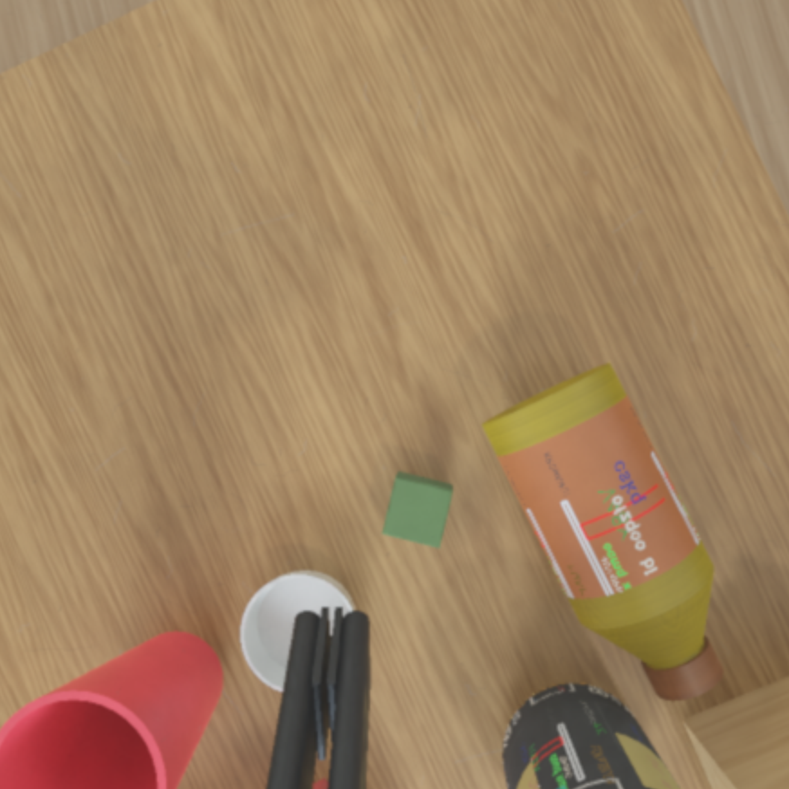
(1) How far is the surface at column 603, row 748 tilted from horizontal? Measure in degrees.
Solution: 90 deg
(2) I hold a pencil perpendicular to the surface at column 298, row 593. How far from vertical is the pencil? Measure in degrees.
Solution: 0 deg
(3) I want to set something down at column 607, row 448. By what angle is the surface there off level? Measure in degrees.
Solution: 16 deg
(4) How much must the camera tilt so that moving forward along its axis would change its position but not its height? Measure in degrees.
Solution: 86 deg
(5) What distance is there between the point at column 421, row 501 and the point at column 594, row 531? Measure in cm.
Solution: 7.6 cm
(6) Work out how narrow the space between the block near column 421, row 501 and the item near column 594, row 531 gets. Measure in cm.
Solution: 2.4 cm
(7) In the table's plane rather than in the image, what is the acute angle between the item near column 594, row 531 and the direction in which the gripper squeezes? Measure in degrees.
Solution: 64 deg
